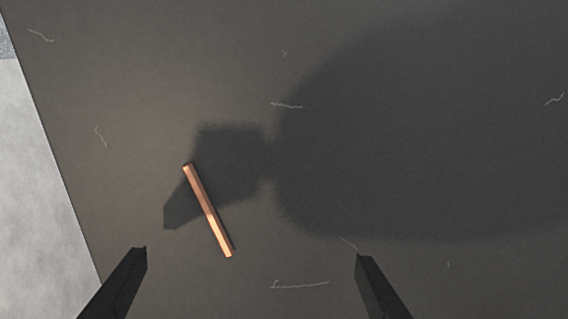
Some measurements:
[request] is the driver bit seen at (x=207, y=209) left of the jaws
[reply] Yep
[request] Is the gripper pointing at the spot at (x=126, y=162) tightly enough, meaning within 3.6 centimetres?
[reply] Nope
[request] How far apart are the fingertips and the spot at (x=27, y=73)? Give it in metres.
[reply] About 0.115 metres
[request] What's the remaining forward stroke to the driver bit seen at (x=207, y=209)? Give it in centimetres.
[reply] About 2.0 centimetres
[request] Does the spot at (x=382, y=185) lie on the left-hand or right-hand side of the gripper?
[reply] Right
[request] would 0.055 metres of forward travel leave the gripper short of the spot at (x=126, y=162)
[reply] Nope
